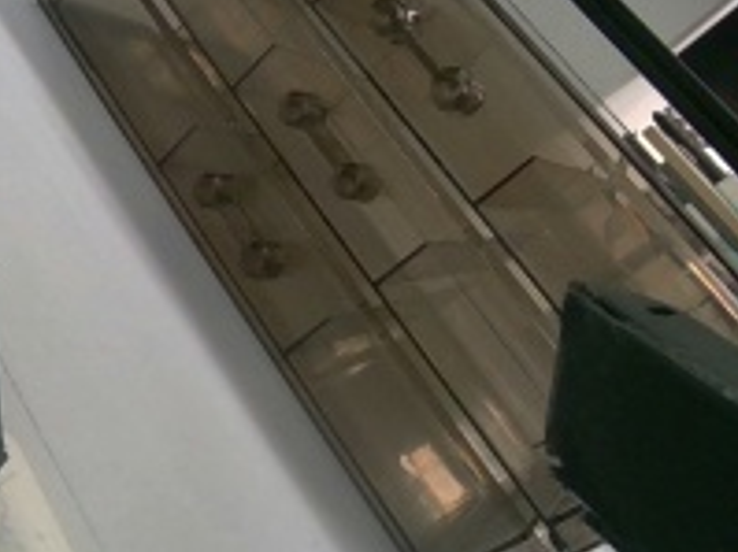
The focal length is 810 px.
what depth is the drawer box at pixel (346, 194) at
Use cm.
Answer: 21.1 centimeters.
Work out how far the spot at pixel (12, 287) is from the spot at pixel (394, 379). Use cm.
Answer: 10.1 centimeters.
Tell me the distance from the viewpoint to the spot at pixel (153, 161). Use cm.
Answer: 24.2 centimeters.
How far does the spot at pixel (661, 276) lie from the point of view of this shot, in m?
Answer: 0.193 meters.
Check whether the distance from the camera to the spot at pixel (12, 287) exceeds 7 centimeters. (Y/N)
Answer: Y.
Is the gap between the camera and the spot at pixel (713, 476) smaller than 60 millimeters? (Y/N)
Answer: N.
